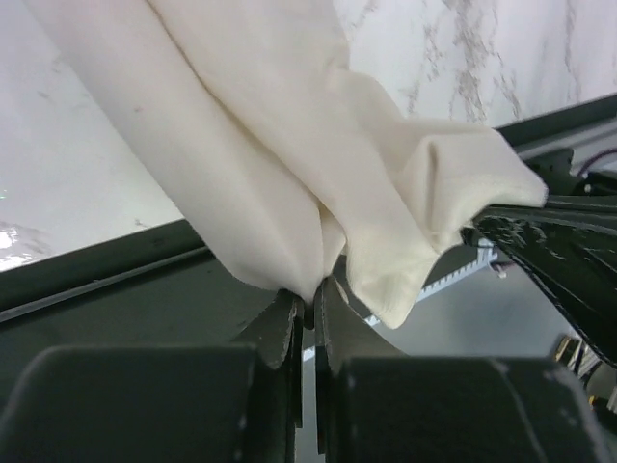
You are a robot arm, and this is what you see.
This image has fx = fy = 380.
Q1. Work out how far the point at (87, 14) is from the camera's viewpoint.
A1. I'd say 6.6in.

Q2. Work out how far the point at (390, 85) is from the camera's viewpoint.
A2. I'd say 11.4in.

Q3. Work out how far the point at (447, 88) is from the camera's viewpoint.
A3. I'd say 12.8in.

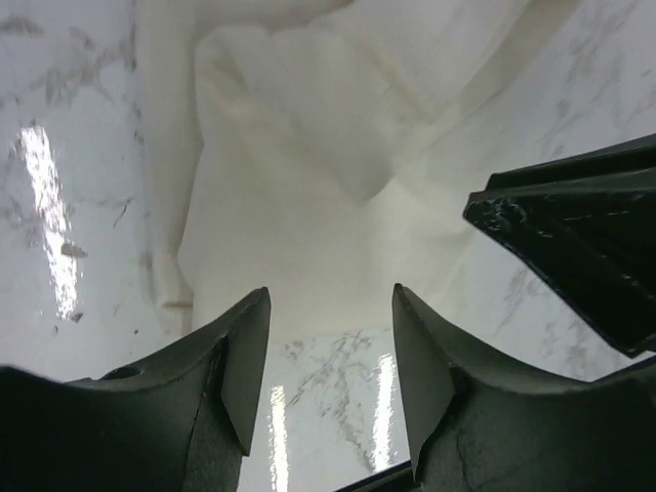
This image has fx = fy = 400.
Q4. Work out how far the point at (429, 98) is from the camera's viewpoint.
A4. I'd say 7.4in.

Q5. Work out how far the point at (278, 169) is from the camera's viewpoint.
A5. I'd say 8.4in.

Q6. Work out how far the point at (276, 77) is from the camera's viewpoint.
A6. I'd say 7.4in.

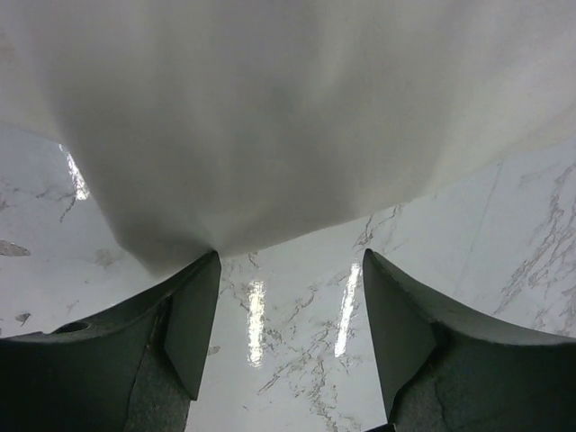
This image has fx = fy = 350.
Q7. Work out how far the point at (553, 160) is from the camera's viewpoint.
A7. I'd say 8.4in.

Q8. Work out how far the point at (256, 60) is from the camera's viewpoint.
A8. I'd say 5.1in.

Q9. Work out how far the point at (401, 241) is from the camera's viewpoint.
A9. I'd say 7.9in.

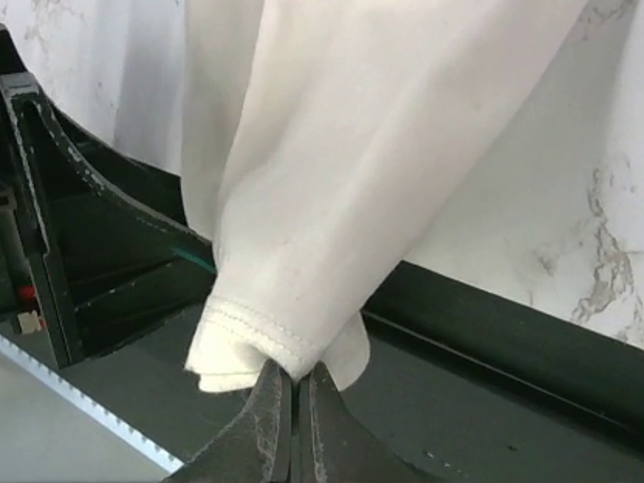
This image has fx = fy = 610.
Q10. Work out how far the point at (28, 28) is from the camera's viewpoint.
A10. I'd say 14.2in.

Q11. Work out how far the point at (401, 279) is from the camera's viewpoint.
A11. I'd say 9.8in.

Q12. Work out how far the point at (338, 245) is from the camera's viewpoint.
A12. I'd say 5.8in.

